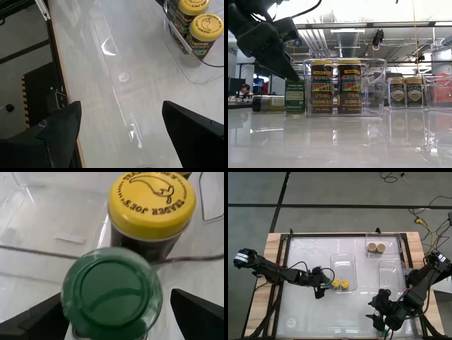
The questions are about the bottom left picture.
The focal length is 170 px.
Hand frame: the green-lidded jar seen at x=111, y=294's up/down offset from the tool axis?

Up 0.8 in.

sideways move needed to align with the green-lidded jar seen at x=111, y=294?

Left 0.3 in.

